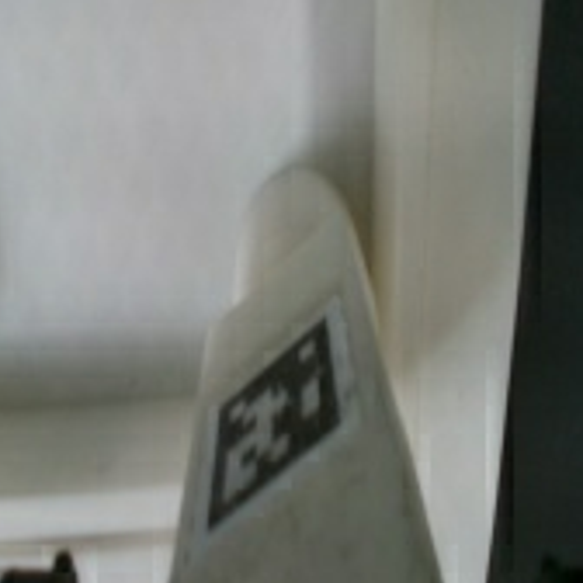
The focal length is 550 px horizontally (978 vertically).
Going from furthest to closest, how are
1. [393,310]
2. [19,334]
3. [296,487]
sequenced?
[19,334], [393,310], [296,487]

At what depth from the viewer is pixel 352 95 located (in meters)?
0.133

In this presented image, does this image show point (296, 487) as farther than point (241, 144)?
No

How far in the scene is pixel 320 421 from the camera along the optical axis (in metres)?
0.073

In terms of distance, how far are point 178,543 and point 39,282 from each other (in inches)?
3.31

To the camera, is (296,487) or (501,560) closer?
(296,487)

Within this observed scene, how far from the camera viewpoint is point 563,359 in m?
0.157

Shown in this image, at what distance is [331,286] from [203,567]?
3.8 cm

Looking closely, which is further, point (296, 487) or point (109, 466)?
point (109, 466)

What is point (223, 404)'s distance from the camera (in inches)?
3.52

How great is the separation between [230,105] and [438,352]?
0.058m

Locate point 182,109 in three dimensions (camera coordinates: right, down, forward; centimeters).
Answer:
(-2.6, -2.5, 13.2)

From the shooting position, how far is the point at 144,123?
132 millimetres

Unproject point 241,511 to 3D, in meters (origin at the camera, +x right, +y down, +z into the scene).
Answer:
(-0.007, 0.016, 0.071)

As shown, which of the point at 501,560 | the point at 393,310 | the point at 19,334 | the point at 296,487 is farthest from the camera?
the point at 501,560

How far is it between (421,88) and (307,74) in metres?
0.032

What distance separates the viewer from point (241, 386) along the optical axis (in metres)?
0.090

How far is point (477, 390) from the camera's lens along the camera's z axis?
12.5cm

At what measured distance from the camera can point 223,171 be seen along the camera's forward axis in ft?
0.445

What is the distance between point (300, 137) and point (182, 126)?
29 mm

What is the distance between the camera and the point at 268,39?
12.9 cm

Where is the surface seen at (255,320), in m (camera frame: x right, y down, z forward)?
(-0.007, 0.003, 0.102)

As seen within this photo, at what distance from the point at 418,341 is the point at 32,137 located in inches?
3.72
